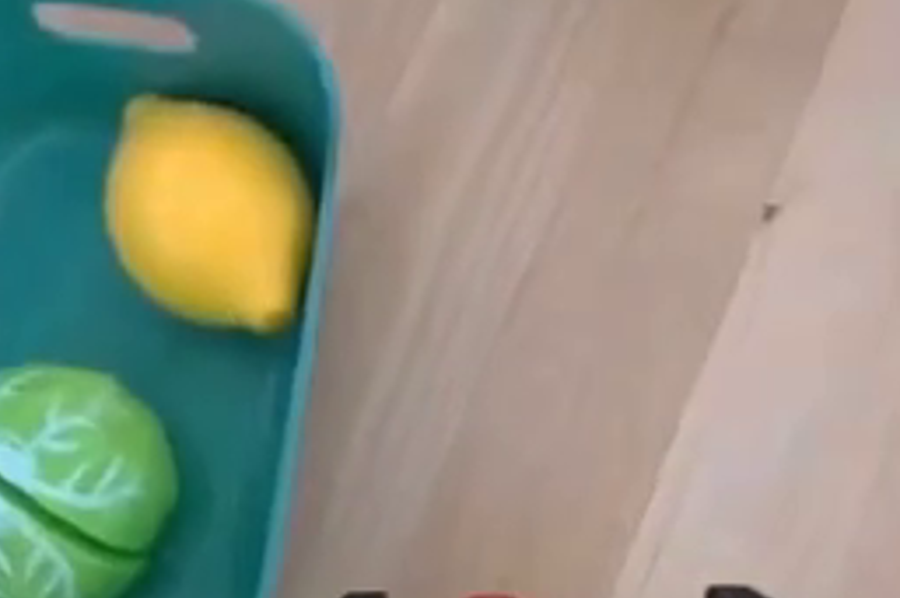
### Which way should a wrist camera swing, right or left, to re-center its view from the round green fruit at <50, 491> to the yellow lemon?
right

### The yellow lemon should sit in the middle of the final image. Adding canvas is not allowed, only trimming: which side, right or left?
right

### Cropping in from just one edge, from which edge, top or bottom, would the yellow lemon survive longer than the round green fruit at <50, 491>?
bottom

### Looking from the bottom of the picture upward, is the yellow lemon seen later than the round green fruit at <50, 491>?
yes

